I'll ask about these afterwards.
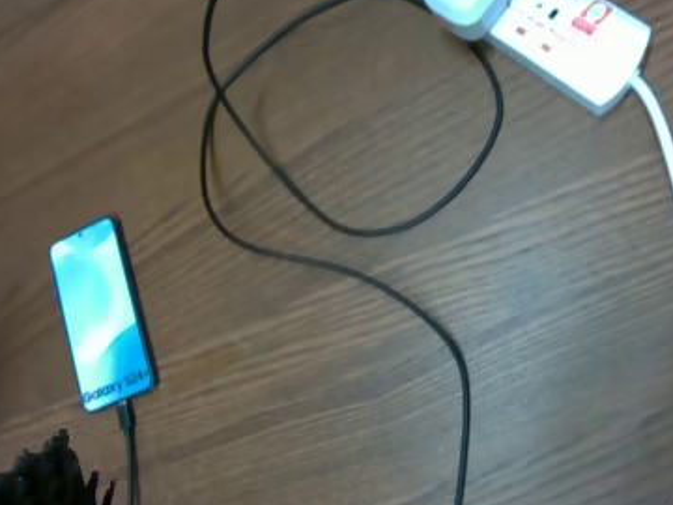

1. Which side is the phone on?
Left.
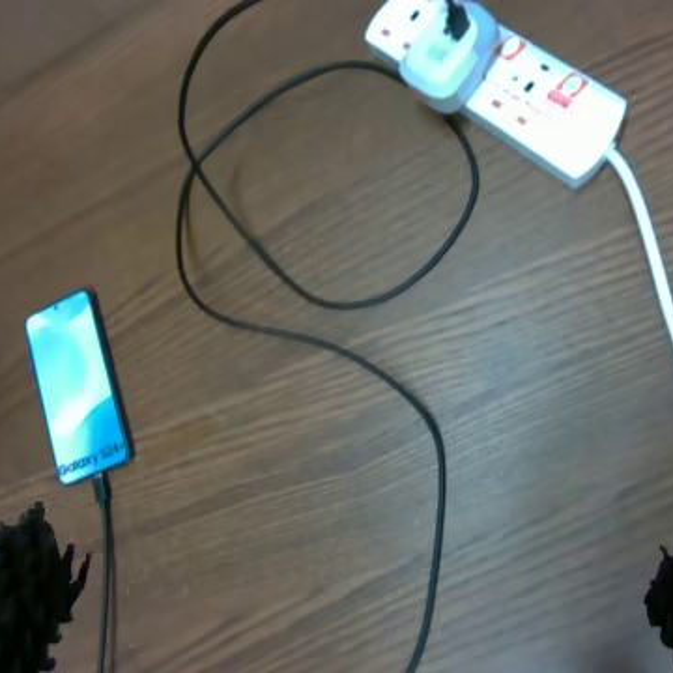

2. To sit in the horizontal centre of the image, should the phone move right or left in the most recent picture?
Right.
